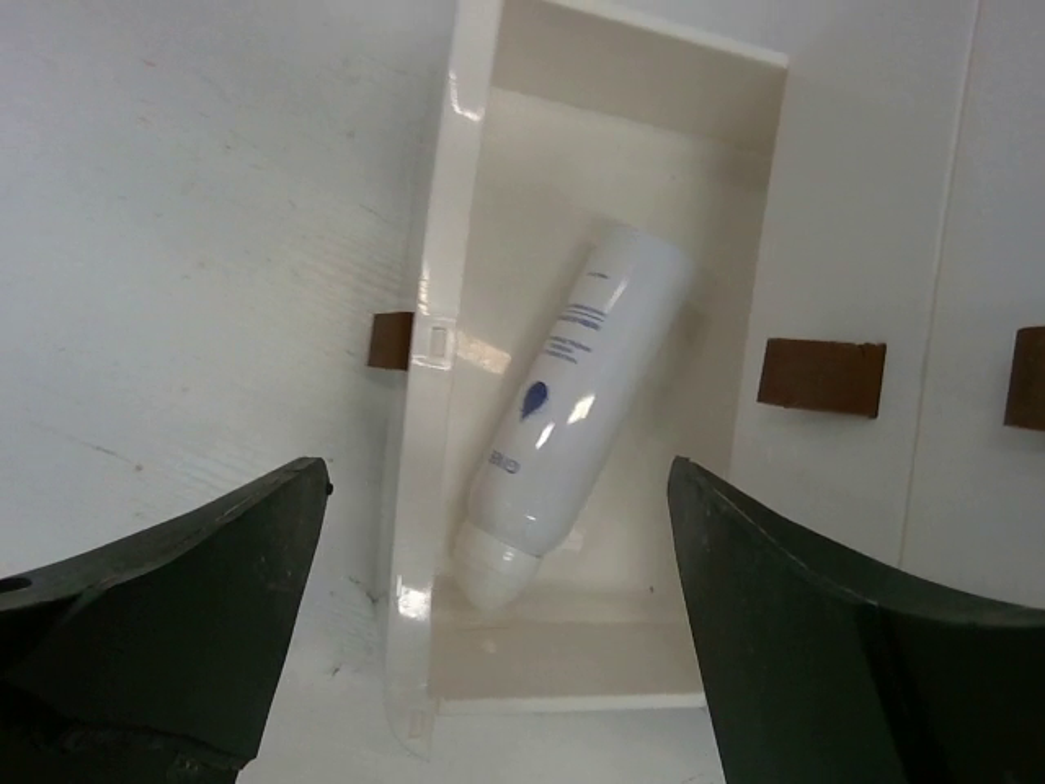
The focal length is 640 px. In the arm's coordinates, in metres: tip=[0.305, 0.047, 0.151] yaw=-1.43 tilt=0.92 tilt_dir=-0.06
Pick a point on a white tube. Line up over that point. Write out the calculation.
White tube: pixel (542, 464)
Going straight down, the gripper lands at: (456, 453)
Offset right in the picture ≈ 0.039 m
Offset up in the picture ≈ -0.008 m
Picture right, in the arm's axes = (cos(yaw), sin(yaw)) = (cos(-1.43), sin(-1.43)) = (0.140, -0.990)
Picture up, in the arm's axes = (-sin(yaw), cos(yaw)) = (0.990, 0.140)
Move = offset right × picture right + offset up × picture up = 0.039 × (0.140, -0.990) + (-0.008) × (0.990, 0.140) = (-0.002, -0.040) m
New position = tip + move = (0.305, 0.047) + (-0.002, -0.040) = (0.303, 0.007) m
Distance to move = √((-0.002)² + (-0.040)²) = 0.040 m
Lined up already (within 0.02 m)? 0.040 ≥ 0.02, so no
